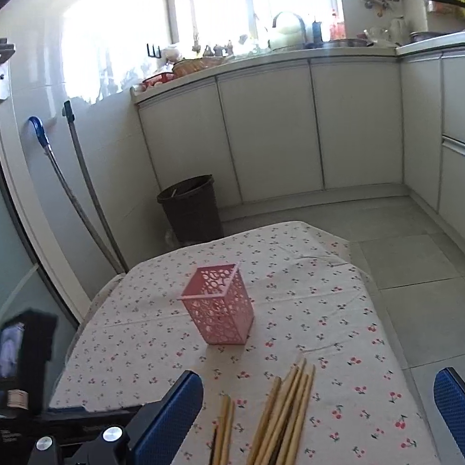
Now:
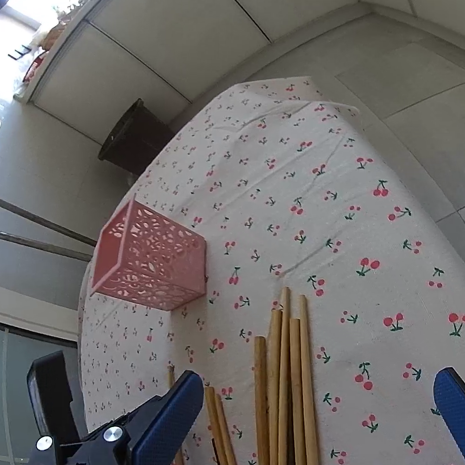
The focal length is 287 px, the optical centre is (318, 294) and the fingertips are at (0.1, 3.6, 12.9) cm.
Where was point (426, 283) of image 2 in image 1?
[382, 376]
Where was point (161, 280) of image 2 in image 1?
[230, 320]
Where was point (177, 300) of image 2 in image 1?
[222, 339]
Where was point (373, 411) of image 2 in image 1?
[338, 431]
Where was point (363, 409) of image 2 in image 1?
[332, 428]
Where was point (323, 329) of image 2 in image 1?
[320, 384]
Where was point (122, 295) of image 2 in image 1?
[196, 314]
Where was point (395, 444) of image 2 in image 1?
[347, 451]
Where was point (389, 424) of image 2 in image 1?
[346, 440]
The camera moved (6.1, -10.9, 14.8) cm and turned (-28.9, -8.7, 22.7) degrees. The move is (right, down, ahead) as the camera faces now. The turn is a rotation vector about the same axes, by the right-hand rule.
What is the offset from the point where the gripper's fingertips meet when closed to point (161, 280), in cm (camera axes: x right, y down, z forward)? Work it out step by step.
In image 1: (230, 320)
Lens distortion: too large to triangulate
Depth: about 22.9 cm
Right of the camera: about -14.1 cm
Down from the camera: about -1.2 cm
Offset = (right, down, depth) - fingertips = (-14.1, -1.2, 22.9) - (0.1, 3.6, 12.9) = (-14.2, -4.8, 10.0) cm
Would the fingertips close on that exact spot? no
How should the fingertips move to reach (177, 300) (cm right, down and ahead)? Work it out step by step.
In image 1: (222, 339)
Lens distortion: too large to triangulate
Depth: about 27.4 cm
Right of the camera: about -14.8 cm
Down from the camera: about 0.6 cm
Offset = (right, down, depth) - fingertips = (-14.8, 0.6, 27.4) - (0.1, 3.6, 12.9) = (-14.9, -3.0, 14.5) cm
Would the fingertips close on that exact spot? no
